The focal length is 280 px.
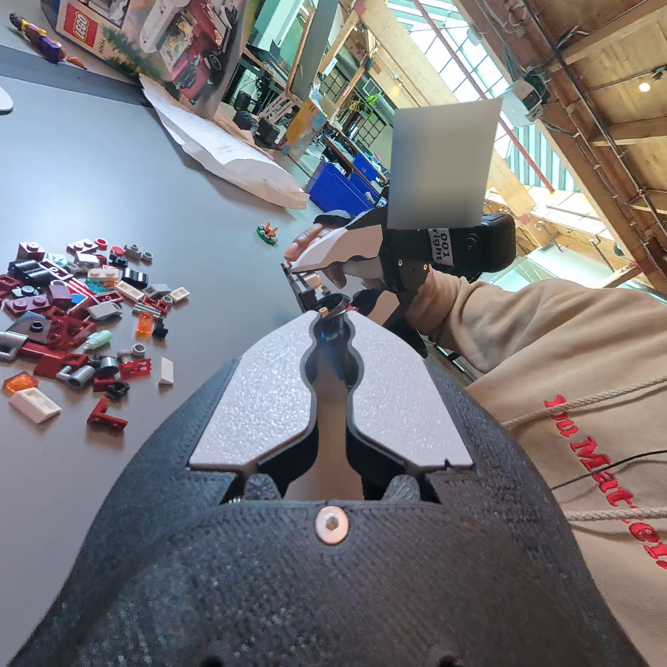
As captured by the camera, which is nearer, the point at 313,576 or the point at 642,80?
the point at 313,576

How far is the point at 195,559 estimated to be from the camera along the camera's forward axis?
0.045 m

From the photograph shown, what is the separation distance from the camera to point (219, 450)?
0.066m

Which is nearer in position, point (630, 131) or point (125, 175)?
point (125, 175)

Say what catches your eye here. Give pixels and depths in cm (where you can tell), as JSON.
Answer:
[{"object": "tan peg", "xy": [323, 311]}, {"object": "white paper bag", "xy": [231, 162], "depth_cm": 39.1}]

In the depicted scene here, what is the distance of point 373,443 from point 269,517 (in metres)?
0.028

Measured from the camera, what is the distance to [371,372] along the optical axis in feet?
0.295

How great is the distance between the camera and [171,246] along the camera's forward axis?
259 mm

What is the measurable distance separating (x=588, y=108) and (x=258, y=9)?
16.914ft

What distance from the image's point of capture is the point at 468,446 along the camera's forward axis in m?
0.068

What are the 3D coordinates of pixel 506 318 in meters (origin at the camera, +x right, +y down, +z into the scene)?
(0.243, -0.021, 0.393)

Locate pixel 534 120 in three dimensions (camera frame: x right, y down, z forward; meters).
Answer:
(2.691, -2.863, 3.753)

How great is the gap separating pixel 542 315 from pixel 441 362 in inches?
120.51

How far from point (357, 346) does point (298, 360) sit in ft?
0.073

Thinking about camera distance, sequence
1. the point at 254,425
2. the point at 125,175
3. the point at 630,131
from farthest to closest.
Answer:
the point at 630,131 > the point at 125,175 > the point at 254,425

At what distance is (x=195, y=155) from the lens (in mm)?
385

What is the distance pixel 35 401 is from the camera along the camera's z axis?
126 mm

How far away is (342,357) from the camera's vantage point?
148mm
